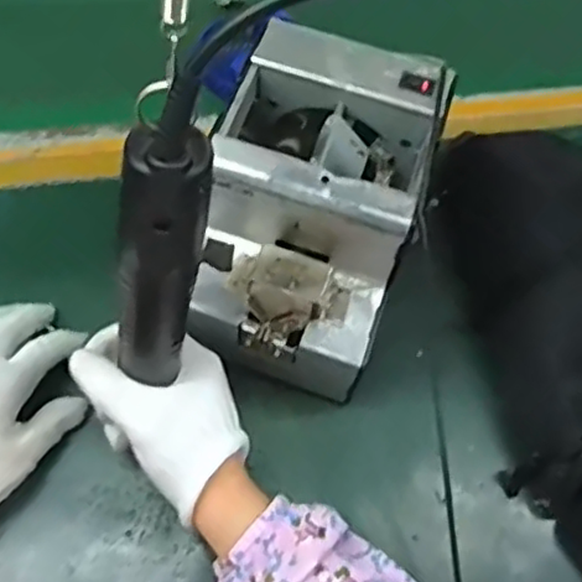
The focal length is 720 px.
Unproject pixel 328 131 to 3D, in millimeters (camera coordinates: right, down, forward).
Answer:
(22, -97, 428)

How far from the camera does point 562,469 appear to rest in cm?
45.6

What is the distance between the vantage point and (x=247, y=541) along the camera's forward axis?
1.290 ft

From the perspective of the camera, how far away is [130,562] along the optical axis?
1.443 ft

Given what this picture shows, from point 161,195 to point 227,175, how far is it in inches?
4.32

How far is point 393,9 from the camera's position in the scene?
734mm

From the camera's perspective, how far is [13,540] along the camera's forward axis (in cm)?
44.2

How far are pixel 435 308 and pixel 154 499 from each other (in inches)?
8.72

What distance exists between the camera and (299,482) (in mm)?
484

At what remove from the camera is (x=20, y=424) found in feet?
1.44

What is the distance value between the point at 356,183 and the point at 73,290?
0.25 m

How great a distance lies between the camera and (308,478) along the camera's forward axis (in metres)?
0.48

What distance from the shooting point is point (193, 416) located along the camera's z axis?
1.330 feet

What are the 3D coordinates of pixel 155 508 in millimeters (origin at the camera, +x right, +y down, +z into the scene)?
(-85, 132, 455)

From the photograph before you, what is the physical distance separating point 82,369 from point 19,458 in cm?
7.9

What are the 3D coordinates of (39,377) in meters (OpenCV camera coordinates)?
(-0.158, 0.052, 0.451)
